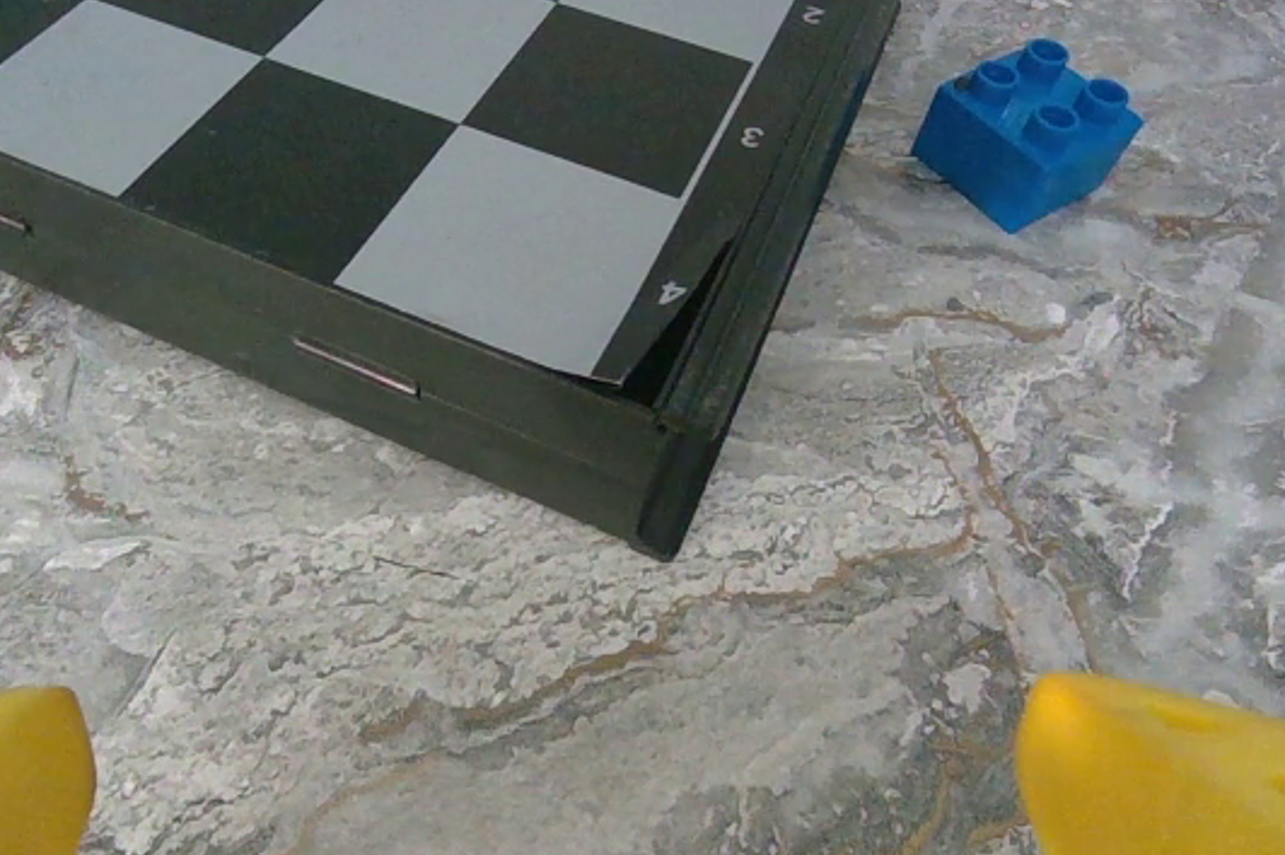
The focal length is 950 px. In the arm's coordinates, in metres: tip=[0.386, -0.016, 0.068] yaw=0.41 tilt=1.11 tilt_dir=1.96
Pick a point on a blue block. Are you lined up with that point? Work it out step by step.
Blue block: pixel (1027, 129)
Going straight down, the gripper lands at: (543, 841)
Error right in the picture ≈ 0.104 m
Error up in the picture ≈ 0.132 m
Picture right, in the arm's axes = (cos(yaw), sin(yaw)) = (cos(0.41), sin(0.41)) = (0.917, 0.399)
Picture up, in the arm's axes = (-sin(yaw), cos(yaw)) = (-0.399, 0.917)
Move = error right × picture right + error up × picture up = 0.104 × (0.917, 0.399) + 0.132 × (-0.399, 0.917) = (0.043, 0.163) m
Goal = tip + move = (0.386, -0.016) + (0.043, 0.163) = (0.429, 0.147) m
Length of the move = √(0.043² + 0.163²) = 0.169 m
Lined up (within 0.02 m)? 0.169 ≥ 0.02, so no
